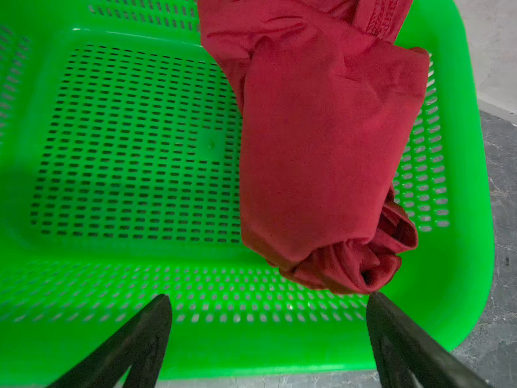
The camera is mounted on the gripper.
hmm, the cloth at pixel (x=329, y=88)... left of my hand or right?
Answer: Hmm, right.
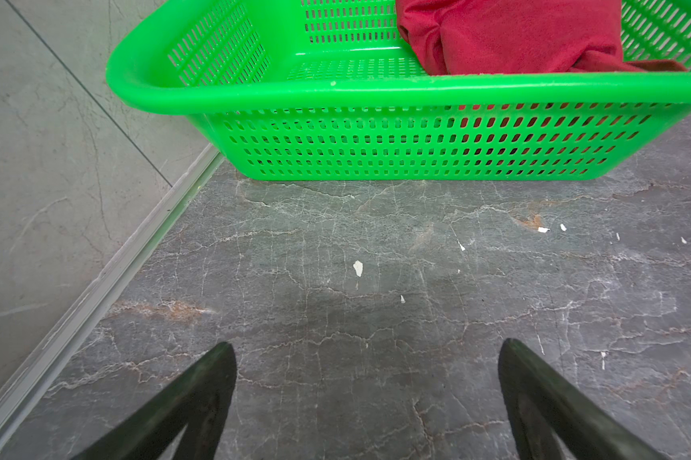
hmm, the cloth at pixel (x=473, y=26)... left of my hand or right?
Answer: Hmm, right.
